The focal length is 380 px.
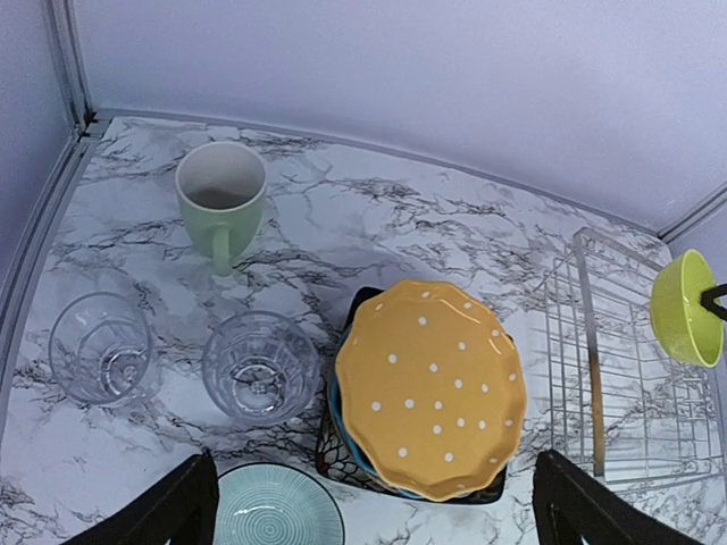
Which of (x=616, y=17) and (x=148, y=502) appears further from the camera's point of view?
(x=616, y=17)

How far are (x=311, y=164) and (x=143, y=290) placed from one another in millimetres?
257

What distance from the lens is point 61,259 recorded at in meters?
0.314

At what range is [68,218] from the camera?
1.096ft

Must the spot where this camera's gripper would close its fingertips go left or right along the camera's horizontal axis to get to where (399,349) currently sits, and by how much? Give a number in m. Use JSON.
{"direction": "right", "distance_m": 0.024}

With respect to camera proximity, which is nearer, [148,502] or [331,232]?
[148,502]

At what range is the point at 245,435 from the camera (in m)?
0.308

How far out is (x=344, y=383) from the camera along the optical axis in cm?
28.1

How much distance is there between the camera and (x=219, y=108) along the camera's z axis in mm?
465

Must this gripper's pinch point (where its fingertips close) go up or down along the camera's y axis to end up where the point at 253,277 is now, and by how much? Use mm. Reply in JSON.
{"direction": "up", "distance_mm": 56}

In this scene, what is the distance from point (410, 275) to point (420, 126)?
0.227 meters

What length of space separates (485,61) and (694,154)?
1.573ft

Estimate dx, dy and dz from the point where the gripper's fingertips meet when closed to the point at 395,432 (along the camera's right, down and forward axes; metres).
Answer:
(0.019, 0.069, 0.199)

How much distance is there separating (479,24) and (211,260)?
404mm

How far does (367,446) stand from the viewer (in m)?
0.269

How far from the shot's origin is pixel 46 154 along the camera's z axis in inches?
14.42

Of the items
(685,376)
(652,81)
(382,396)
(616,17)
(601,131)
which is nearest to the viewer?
(382,396)

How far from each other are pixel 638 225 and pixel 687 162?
21.0cm

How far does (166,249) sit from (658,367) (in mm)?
747

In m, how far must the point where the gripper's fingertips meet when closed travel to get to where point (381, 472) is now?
0.187

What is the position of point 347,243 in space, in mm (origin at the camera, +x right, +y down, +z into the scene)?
(-27, -42, 432)

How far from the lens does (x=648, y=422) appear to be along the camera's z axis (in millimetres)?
460

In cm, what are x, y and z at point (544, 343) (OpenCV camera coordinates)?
(22.6, 8.1, 45.9)

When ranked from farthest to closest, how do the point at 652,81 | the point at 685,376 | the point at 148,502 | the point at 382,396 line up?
the point at 685,376, the point at 652,81, the point at 382,396, the point at 148,502

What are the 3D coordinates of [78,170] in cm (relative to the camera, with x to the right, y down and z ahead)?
(-36.2, -13.7, 36.9)

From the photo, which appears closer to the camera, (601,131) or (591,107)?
(591,107)

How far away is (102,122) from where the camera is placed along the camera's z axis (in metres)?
0.416
